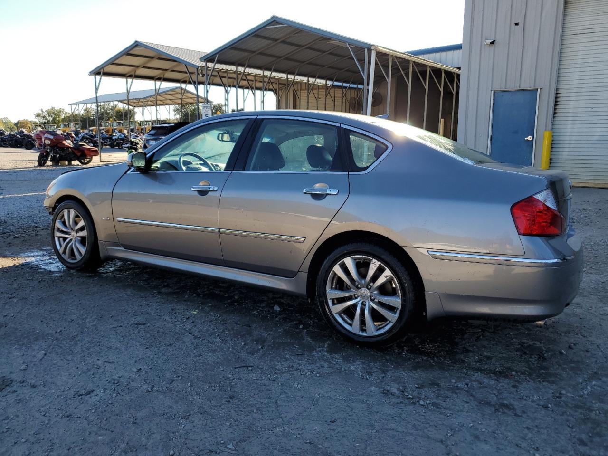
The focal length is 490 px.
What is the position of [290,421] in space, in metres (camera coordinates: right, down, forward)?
(-0.07, 0.96, 2.43)

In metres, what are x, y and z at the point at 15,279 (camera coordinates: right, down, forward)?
(-2.72, 0.49, 4.63)

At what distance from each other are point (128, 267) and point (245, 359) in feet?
8.36

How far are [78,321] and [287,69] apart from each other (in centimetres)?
1892

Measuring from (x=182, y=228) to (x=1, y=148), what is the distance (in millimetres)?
38224

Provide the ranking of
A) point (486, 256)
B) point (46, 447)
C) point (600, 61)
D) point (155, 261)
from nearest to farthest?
1. point (46, 447)
2. point (486, 256)
3. point (155, 261)
4. point (600, 61)

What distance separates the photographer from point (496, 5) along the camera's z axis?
11875 millimetres

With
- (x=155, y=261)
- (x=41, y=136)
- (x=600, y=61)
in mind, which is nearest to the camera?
(x=155, y=261)

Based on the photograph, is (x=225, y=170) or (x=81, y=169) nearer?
(x=225, y=170)

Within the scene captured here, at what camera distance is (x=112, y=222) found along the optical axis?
4.44m

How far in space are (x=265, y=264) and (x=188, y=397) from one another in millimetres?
1209

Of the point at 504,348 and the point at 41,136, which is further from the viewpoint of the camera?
the point at 41,136

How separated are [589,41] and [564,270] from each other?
34.9 ft

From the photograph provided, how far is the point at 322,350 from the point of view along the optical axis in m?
3.22

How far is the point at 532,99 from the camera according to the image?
11820 millimetres

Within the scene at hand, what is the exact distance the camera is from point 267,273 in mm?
3625

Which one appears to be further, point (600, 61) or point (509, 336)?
point (600, 61)

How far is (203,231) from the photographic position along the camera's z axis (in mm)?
3836

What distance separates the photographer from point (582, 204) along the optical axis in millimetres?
9203

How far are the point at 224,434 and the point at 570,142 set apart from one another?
38.8 feet

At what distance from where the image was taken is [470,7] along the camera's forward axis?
40.3ft

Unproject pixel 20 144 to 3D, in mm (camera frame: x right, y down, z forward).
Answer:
(-20433, -6046, 35375)

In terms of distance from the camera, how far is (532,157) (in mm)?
12086
